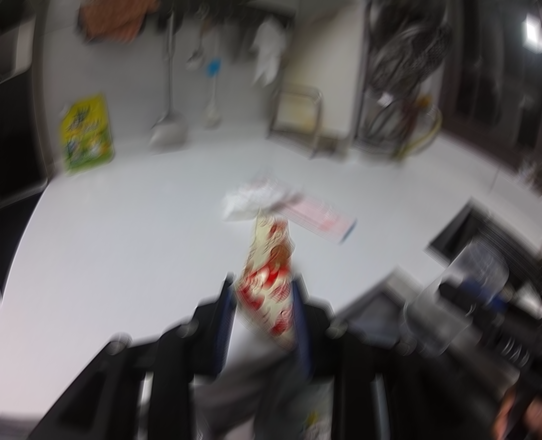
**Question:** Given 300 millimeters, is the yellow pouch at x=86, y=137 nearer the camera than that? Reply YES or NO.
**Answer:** NO

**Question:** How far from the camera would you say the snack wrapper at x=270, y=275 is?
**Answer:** ~122 millimeters

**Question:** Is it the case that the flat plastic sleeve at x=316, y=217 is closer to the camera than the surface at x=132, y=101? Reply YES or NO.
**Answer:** YES

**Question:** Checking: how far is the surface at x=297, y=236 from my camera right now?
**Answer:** ~301 millimeters

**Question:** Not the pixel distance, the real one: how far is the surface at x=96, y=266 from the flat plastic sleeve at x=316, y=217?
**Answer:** ~296 millimeters

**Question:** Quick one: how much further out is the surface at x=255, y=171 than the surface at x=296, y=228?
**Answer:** ~151 millimeters

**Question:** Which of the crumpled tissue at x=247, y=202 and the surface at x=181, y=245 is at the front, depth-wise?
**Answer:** the surface at x=181, y=245

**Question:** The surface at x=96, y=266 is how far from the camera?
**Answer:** ~211 millimeters

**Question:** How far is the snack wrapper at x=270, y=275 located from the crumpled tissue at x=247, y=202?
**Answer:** ~198 millimeters

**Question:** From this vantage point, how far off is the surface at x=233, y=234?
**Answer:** ~289 millimeters

